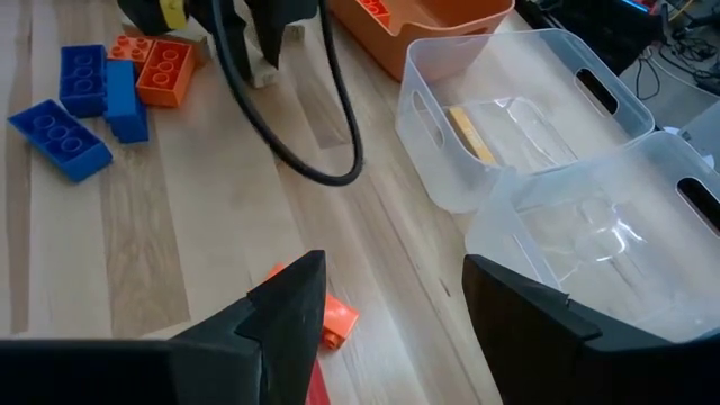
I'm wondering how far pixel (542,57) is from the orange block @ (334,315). 17.4 inches
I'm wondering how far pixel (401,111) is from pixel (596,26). 78.4 inches
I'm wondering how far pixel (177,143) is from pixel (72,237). 4.2 inches
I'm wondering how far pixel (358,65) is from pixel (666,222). 14.1 inches
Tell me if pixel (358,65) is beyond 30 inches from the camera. No
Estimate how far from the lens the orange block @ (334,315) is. 9.1 inches
